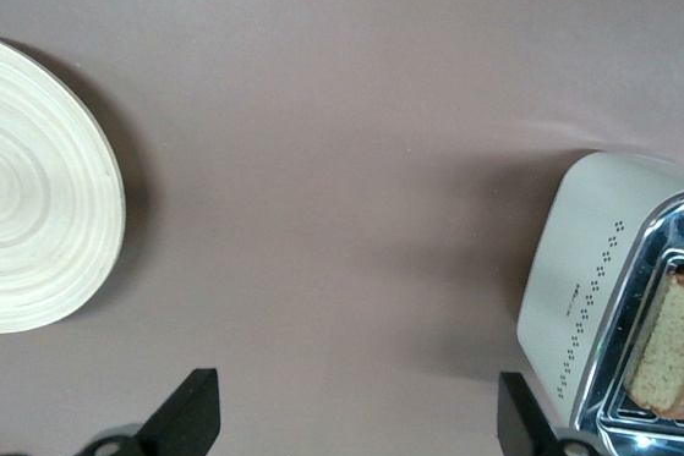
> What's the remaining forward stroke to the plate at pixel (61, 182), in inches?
12.2 inches
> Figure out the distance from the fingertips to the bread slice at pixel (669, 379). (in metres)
0.274 metres
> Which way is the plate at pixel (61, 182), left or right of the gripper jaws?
Left
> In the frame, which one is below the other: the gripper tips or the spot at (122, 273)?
The gripper tips
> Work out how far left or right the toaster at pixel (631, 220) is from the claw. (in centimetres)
Right: 19.3 centimetres
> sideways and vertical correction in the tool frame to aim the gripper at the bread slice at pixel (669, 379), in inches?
Right: 8.2 inches; down: 3.1 inches
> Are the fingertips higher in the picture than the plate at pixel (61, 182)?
No
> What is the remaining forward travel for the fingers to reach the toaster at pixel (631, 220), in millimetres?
197 millimetres
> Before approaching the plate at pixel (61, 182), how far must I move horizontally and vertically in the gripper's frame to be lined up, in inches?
Left: 12.4 inches; up: 2.0 inches
